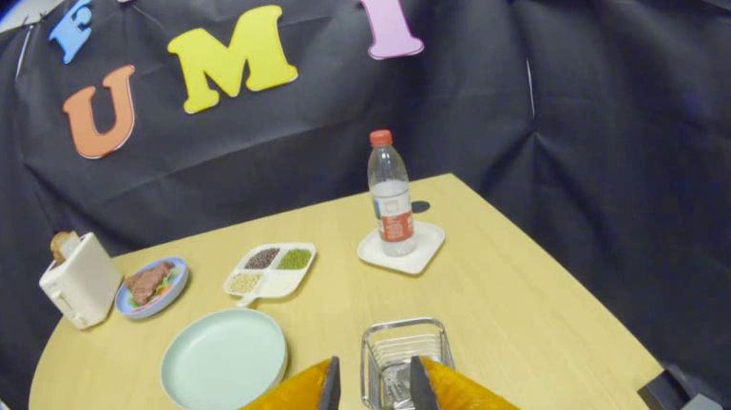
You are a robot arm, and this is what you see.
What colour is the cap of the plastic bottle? Red-orange
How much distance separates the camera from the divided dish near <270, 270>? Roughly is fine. 0.53 m
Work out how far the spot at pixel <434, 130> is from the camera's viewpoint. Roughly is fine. 0.92 m
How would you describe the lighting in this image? The scene is brightly and fairly evenly lit.
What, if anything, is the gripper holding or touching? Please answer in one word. Basket
